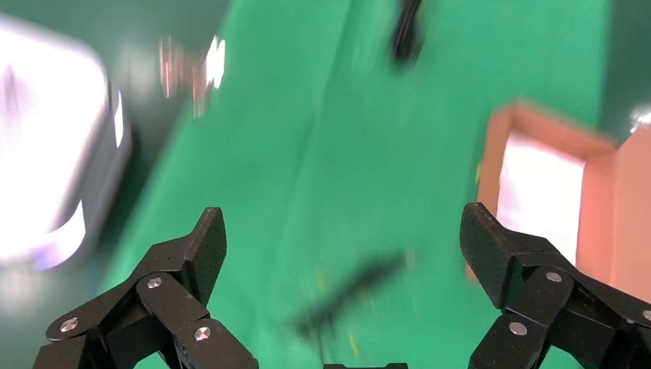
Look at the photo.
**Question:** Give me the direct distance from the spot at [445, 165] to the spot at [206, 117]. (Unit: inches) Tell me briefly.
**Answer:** Approximately 12.4 inches.

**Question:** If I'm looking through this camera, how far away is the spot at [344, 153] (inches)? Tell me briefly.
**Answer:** Maybe 18.7 inches.

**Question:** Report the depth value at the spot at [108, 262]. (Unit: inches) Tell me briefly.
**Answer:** Close to 14.9 inches.

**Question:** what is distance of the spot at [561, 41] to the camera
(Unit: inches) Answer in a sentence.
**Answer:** It's roughly 24.5 inches from the lens.

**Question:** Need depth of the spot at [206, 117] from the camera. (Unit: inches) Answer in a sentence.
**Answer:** The camera is 17.1 inches from the spot at [206, 117].

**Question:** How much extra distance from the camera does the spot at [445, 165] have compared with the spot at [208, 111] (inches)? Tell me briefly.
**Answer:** About 3.0 inches.

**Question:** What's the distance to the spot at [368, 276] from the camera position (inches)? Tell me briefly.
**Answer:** Depth: 17.7 inches.

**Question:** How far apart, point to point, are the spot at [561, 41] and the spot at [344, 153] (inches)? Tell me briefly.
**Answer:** 17.2 inches

